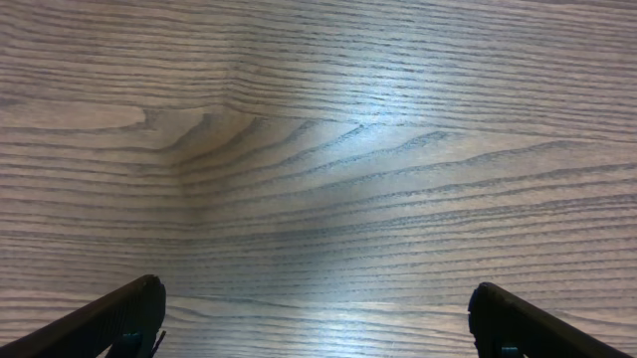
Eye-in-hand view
> Tell me the distance from the viewpoint to the spot at 244,226.
~0.208 m
> Let me check the distance from the spot at 575,86 to the spot at 244,226.
~0.230 m
> What's the length of the vector from the spot at 413,118 to the spot at 580,228?
~0.141 m
> From this vantage point, how far off is the spot at 580,228?
~0.219 m
> The spot at 575,86 — depth?
~0.204 m
> how far apart the spot at 137,76 and the spot at 285,137
~0.094 m
> Where along the depth axis is the spot at 565,138, counting from the camera?
~0.209 m
> Along the viewing direction, how far away is the spot at 413,118?
~0.202 m
